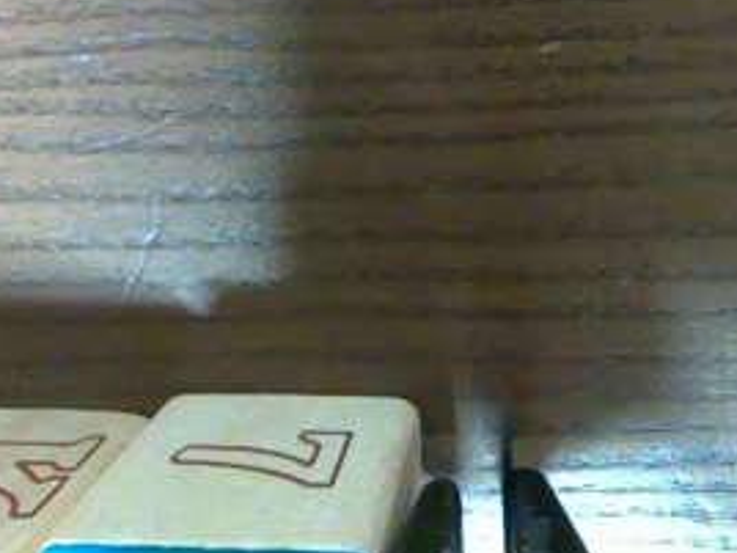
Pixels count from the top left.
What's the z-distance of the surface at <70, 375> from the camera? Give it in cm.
about 10.8cm
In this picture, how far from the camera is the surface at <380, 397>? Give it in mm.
about 102mm
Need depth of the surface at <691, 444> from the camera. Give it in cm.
about 9.8cm
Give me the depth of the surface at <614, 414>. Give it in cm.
about 9.9cm
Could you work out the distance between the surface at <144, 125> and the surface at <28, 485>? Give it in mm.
about 38mm
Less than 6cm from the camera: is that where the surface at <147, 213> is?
nope
